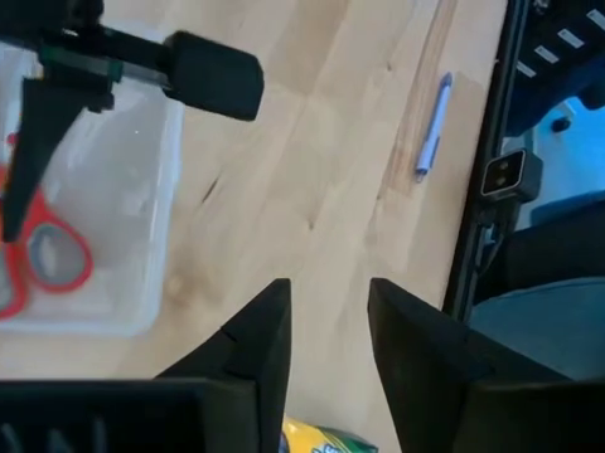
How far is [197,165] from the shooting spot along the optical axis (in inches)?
12.68

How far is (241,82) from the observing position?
6.45 inches

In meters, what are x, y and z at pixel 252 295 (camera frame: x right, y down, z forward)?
(-0.039, 0.053, 0.315)

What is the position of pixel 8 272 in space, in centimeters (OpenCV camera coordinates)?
(-19.0, 3.0, 25.5)

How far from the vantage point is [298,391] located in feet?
1.018

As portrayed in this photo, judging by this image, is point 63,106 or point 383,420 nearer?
point 63,106

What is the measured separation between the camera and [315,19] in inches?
15.98

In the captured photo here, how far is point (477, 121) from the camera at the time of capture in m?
0.463

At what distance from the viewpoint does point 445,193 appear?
418mm

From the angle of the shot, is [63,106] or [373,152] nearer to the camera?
[63,106]

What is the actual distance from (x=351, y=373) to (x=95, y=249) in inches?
8.54

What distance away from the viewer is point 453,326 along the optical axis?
0.254 feet

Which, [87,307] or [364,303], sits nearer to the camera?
[87,307]

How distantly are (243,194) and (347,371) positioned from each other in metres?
0.167

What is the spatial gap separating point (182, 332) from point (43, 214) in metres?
0.125

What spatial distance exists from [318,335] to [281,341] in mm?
255

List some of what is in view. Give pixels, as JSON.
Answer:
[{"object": "clear plastic case", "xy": [124, 203]}]

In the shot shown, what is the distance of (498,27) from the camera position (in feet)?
1.710
